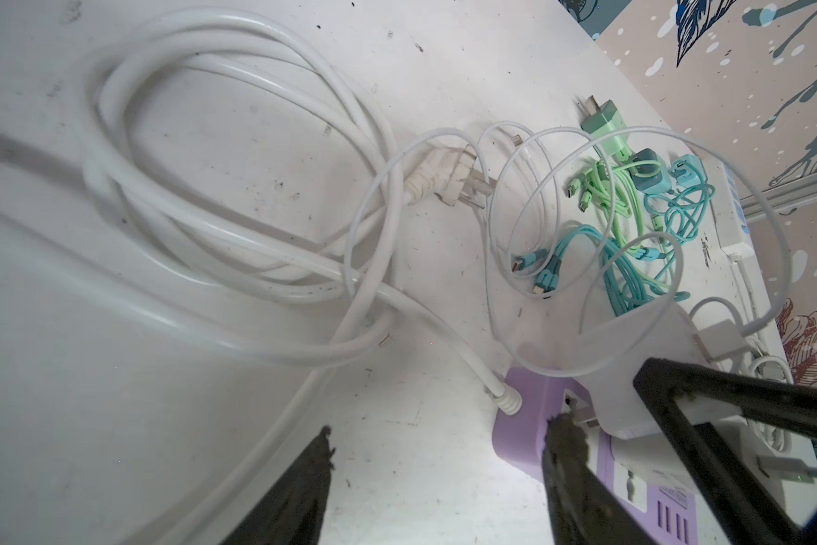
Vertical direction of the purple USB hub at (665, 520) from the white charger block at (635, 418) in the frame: down
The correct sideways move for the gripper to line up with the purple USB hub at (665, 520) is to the right.
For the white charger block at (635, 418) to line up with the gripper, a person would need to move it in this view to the left.
